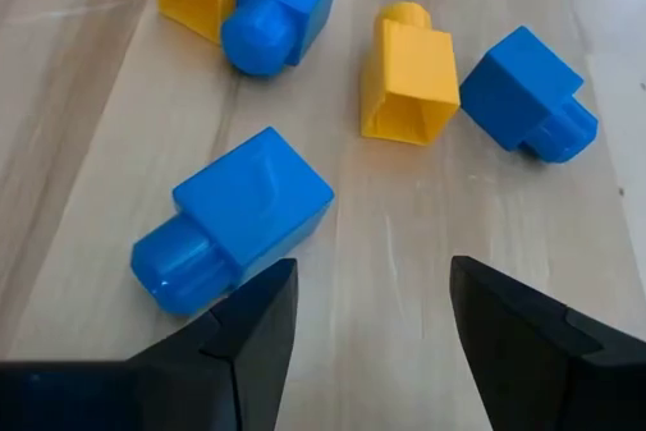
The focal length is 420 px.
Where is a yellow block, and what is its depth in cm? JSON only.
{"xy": [407, 73], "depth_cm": 15.8}
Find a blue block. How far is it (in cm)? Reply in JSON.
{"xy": [234, 224], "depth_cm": 11.9}
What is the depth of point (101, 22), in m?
0.17
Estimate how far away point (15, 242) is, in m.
0.13
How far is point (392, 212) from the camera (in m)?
0.17
